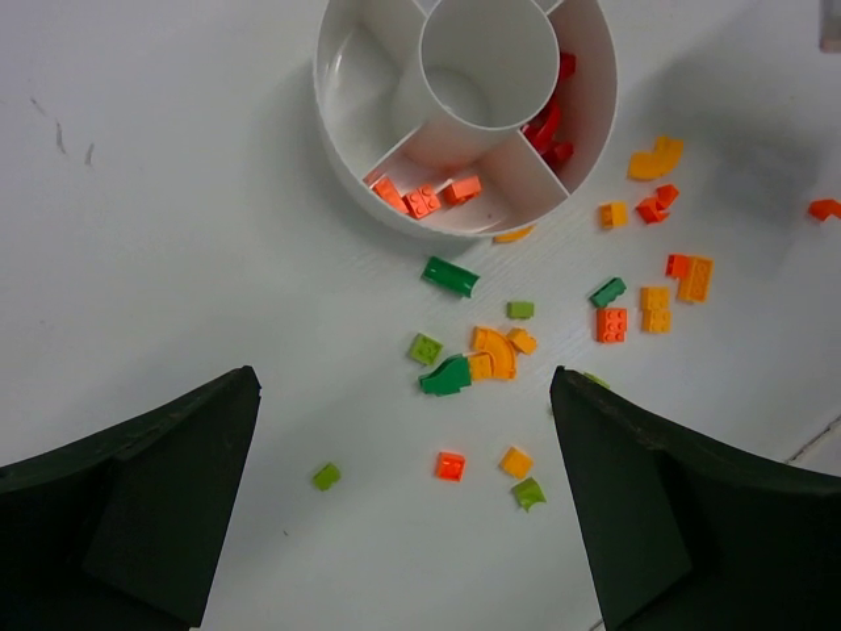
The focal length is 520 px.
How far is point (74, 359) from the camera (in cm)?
30.3
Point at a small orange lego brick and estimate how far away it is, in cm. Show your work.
Pixel: (611, 321)
Edge pixels: (612, 308), (612, 342)
Apparent span = 342 - 308 = 34 px
True span ~ 2.4 cm
Depth = focal length * true span / apparent span = 520 * 2.4 / 34 = 36.7 cm
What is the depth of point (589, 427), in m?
0.116
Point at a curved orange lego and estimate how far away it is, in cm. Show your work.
Pixel: (489, 341)
Edge pixels: (478, 326), (514, 377)
Apparent span = sqrt((514 - 478)**2 + (377 - 326)**2) = 62 px
True span ~ 4.3 cm
Depth = focal length * true span / apparent span = 520 * 4.3 / 62 = 36.1 cm
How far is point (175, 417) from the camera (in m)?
0.104
